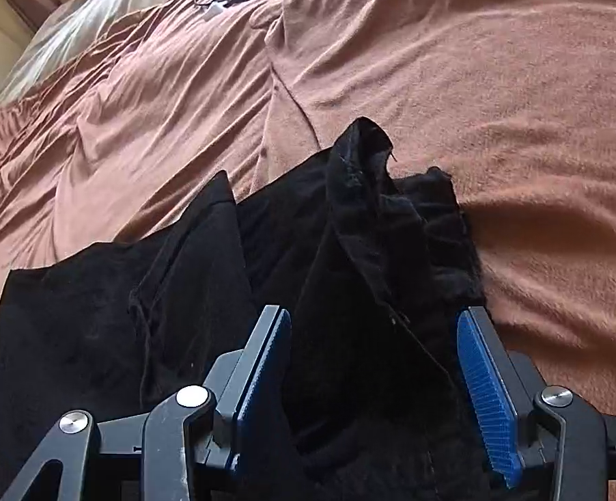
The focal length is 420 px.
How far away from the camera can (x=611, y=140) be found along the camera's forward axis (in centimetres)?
18.1

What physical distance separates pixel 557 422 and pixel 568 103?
0.212 metres

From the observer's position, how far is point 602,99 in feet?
0.641

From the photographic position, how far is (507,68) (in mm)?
247

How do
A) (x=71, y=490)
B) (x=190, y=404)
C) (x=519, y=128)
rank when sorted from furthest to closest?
1. (x=519, y=128)
2. (x=190, y=404)
3. (x=71, y=490)

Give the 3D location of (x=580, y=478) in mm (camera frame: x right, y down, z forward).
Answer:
(41, 38, 51)

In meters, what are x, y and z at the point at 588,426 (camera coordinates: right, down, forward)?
(0.049, 0.034, 0.062)

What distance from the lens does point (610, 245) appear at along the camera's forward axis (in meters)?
0.158

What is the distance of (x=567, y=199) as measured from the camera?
17.7 centimetres

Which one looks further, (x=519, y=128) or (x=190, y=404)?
(x=519, y=128)

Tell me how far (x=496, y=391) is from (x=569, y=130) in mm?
184

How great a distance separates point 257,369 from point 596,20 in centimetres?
31.9

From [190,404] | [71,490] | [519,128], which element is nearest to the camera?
[71,490]

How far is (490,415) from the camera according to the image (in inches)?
3.17

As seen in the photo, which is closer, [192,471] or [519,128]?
[192,471]

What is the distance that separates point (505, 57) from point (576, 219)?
0.147 meters

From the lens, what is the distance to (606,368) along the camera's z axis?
0.137 m

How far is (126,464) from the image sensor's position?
0.234 ft

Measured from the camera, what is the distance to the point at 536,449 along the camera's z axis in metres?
0.065

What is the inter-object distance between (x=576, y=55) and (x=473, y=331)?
0.766ft

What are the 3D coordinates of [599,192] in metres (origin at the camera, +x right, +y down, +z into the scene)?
(0.137, -0.025, 0.169)

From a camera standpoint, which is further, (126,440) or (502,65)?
(502,65)
